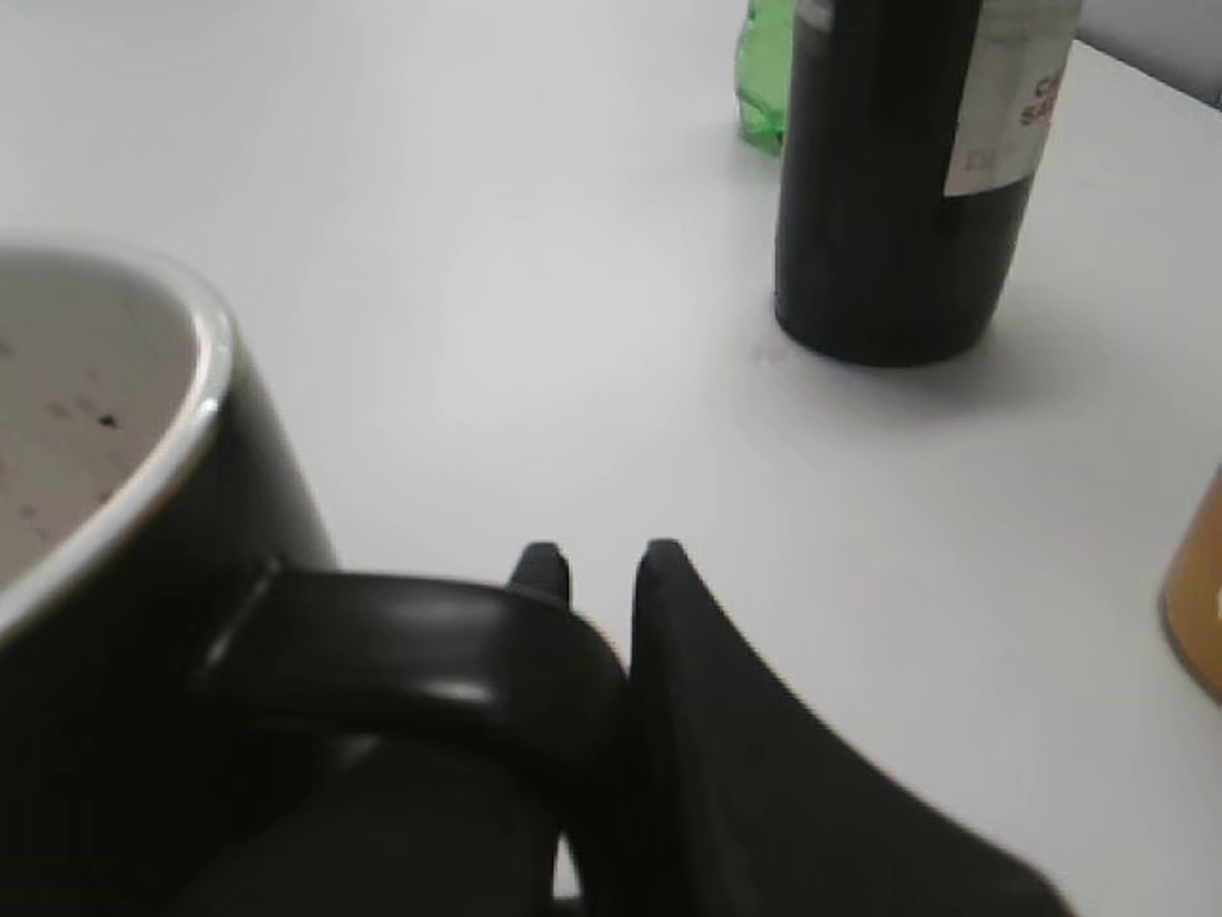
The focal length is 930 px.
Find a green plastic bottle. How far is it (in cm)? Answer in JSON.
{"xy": [766, 42], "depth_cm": 32.8}
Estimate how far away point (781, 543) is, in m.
0.187
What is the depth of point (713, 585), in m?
0.180
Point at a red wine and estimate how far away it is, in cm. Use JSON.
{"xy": [923, 104], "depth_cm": 19.7}
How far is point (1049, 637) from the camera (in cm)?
16.7
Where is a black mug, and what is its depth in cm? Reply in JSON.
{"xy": [197, 669], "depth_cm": 7.1}
